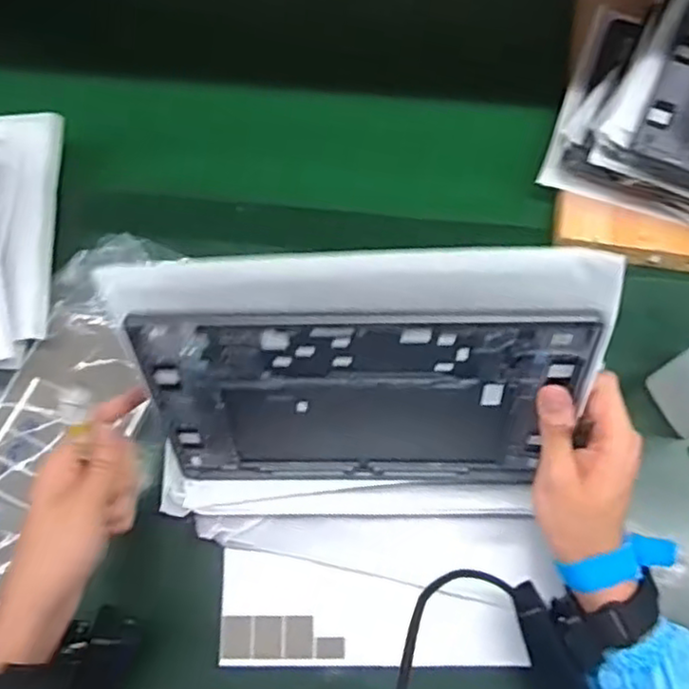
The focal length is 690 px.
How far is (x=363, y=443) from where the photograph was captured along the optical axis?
476 millimetres

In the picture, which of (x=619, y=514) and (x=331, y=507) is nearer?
(x=619, y=514)

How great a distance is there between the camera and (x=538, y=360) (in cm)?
39.0

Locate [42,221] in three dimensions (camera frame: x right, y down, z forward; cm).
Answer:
(-24.7, -10.1, 56.5)

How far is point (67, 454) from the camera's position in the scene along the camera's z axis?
429 millimetres

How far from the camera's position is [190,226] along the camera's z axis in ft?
2.22

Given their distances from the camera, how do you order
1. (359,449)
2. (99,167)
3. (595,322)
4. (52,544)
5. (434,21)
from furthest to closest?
1. (434,21)
2. (99,167)
3. (359,449)
4. (52,544)
5. (595,322)

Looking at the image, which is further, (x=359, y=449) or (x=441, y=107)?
(x=441, y=107)

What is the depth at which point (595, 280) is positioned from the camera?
0.34 meters

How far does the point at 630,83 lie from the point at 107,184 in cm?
43.5

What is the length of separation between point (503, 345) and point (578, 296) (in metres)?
0.05

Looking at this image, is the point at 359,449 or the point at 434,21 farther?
the point at 434,21

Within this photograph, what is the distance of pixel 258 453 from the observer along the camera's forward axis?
481 millimetres

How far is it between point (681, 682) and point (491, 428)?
181 mm

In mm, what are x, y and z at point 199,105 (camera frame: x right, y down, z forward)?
(-133, -220, 637)

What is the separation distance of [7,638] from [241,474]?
0.17 m

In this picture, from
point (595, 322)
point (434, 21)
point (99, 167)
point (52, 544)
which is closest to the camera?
point (595, 322)

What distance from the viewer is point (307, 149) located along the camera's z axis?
0.71m

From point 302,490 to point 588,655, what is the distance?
0.700 feet

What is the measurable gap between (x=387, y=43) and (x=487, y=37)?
10.6cm

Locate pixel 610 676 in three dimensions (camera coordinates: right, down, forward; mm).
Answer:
(163, 203, 423)

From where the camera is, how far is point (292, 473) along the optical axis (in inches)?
19.30

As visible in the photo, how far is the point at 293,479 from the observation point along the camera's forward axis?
0.49m
